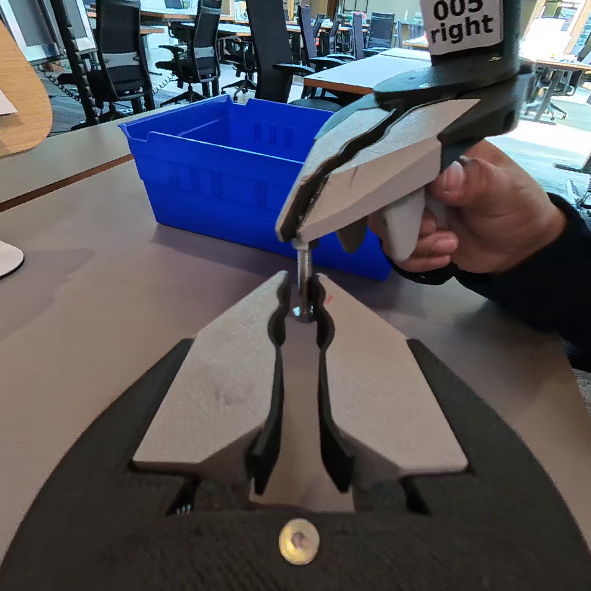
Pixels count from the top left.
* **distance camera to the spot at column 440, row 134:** 0.129 meters
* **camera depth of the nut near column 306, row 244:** 0.130 meters
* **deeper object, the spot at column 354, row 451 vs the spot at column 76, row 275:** the spot at column 76, row 275
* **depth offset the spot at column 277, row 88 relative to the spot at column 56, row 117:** -1.167 meters
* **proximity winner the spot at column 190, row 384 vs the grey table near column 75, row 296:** the spot at column 190, row 384
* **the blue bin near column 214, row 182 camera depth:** 0.324 meters
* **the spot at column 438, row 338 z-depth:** 0.279 meters
